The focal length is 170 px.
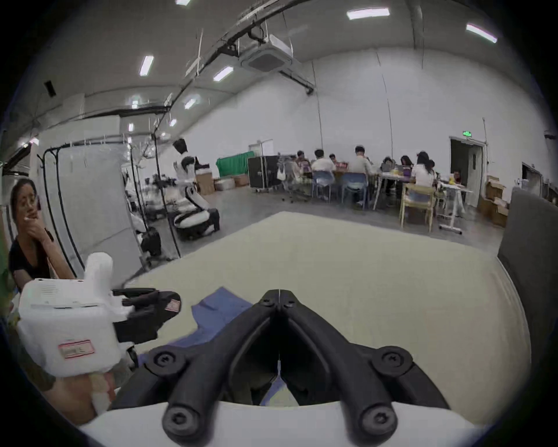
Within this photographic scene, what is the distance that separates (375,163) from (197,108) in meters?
9.476

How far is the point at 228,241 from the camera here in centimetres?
108.9

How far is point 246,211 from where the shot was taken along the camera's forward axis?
3.615 m

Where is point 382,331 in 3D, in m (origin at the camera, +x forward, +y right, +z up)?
(0.372, 0.318, -0.332)

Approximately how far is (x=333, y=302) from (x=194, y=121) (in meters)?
11.897

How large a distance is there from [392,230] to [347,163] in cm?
326.9

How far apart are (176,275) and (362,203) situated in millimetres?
3151

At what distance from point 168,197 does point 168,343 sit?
359.4 centimetres

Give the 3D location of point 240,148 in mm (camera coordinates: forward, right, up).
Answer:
(8373, -2133, 4164)

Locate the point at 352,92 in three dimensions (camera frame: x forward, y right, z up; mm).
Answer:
(4181, 2547, 4529)

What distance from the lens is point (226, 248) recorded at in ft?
3.269

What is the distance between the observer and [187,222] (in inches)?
84.29

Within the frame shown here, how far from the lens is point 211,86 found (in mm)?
5592

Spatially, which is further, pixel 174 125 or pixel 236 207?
pixel 174 125

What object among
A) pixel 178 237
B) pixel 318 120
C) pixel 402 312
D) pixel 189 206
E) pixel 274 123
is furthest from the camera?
pixel 274 123

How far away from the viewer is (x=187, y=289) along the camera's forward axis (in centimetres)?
63.0

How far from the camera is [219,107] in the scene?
816.5 cm

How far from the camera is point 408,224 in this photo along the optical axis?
7.460 feet

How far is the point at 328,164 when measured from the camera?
3.242m

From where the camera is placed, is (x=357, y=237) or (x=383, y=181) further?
(x=383, y=181)

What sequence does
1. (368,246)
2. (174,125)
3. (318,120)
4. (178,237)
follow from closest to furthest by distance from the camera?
(368,246), (178,237), (318,120), (174,125)

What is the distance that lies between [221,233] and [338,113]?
5594 mm

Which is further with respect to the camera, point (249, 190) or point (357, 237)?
point (249, 190)
